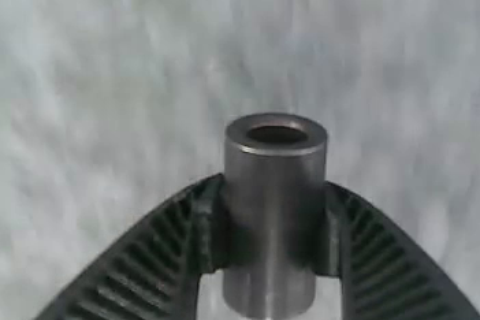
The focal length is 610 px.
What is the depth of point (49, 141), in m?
0.14
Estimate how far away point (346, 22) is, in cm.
13.7
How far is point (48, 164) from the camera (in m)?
0.14
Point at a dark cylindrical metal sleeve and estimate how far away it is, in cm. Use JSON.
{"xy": [275, 152], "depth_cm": 10.4}
